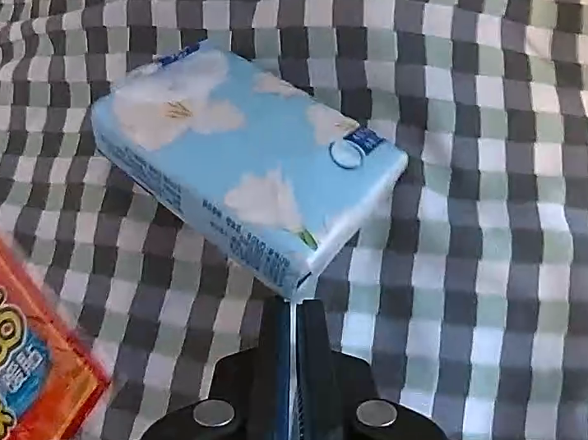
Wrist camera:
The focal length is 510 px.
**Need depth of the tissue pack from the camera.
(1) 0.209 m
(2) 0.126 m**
2

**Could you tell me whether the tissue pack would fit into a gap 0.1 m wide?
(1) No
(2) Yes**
2

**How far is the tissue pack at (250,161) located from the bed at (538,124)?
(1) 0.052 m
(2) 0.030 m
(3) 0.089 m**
3

